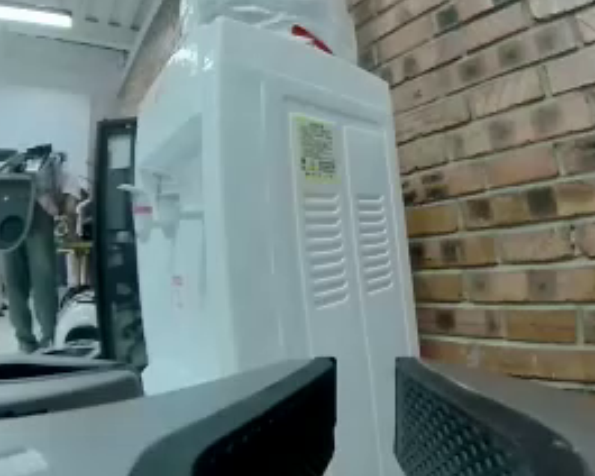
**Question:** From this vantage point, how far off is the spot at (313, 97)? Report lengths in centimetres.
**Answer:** approx. 36.3 cm

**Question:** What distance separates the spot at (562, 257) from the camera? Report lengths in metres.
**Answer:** approx. 0.394 m

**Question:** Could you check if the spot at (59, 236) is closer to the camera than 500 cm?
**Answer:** yep

